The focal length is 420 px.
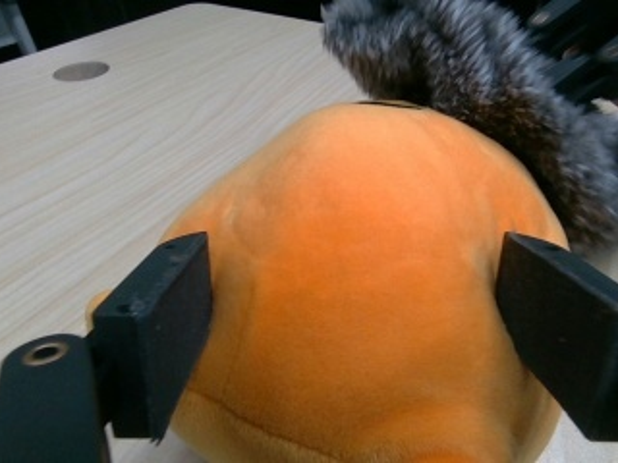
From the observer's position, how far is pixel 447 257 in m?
0.089

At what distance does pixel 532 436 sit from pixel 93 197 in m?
0.249

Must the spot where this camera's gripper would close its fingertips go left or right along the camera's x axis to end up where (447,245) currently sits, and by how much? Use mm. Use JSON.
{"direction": "right", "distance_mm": 17}

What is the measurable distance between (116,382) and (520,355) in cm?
7.8

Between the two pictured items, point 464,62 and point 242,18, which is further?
point 242,18

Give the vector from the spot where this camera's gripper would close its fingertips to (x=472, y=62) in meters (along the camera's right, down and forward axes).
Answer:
(0.050, -0.071, 0.044)

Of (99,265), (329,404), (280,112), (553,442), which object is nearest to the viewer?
(329,404)

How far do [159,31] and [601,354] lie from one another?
1.749ft

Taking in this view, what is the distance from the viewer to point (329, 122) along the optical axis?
101 mm

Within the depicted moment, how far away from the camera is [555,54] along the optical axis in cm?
16.7

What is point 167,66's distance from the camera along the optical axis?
15.96 inches

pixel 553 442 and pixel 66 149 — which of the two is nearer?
pixel 553 442

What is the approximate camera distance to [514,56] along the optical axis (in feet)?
0.496

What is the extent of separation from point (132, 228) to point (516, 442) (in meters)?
0.206

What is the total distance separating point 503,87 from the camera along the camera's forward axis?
0.150 metres

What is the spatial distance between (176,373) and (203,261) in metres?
0.025

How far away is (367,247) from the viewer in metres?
0.087

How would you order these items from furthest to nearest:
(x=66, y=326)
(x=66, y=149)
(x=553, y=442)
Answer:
(x=66, y=149) → (x=66, y=326) → (x=553, y=442)

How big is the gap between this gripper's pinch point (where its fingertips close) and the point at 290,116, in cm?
23.6

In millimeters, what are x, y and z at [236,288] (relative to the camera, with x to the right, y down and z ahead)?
(-16, 13, 93)

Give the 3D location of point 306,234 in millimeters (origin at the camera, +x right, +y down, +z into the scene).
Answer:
(-1, 1, 89)

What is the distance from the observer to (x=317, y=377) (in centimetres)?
8.4

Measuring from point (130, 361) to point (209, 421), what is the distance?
0.038 meters

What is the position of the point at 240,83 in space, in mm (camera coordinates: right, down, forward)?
(-61, -131, 372)

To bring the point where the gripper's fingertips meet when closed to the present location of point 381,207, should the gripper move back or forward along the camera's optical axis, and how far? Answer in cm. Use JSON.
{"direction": "back", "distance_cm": 2.4}

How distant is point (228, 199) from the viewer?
0.102 metres

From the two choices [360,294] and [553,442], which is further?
[553,442]
